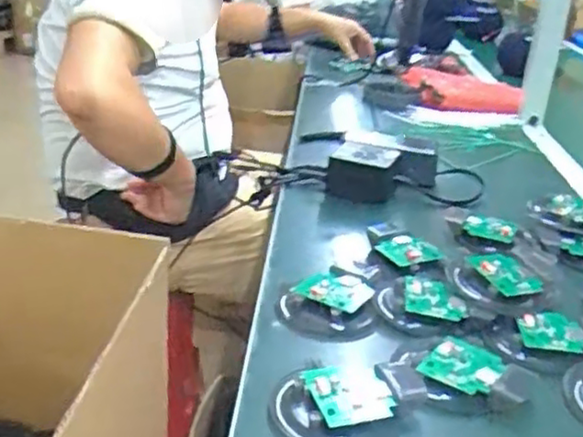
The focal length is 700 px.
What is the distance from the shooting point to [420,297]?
2.032 ft

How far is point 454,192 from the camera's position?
0.939 meters

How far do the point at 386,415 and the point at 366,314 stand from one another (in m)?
0.145

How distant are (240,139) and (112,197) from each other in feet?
1.590

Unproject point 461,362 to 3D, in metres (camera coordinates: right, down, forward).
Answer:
(0.131, 0.111, 0.535)

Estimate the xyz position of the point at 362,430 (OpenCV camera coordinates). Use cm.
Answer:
(4.8, 14.3, 46.9)

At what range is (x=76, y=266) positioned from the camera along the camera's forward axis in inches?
36.47

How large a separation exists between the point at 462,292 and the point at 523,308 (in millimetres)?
55

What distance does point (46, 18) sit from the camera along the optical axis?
1.108 meters

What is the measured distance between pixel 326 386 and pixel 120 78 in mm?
632

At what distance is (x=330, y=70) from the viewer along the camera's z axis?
1.516 m

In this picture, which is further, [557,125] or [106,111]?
[557,125]

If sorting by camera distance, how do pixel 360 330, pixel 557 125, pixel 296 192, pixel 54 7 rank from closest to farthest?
pixel 360 330
pixel 296 192
pixel 54 7
pixel 557 125

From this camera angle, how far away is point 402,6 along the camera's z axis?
4.589 ft

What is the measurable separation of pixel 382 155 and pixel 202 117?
48.2 cm

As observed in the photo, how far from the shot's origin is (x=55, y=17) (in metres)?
1.123

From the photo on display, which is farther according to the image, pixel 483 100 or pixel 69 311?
pixel 483 100

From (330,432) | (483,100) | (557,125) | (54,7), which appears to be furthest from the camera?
(557,125)

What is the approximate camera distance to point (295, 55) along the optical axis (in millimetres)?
2018

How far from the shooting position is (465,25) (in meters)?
1.817

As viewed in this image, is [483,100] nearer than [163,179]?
No

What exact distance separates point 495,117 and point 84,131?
696 millimetres

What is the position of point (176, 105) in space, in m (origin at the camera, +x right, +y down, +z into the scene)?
(-0.197, -0.194, 1.203)
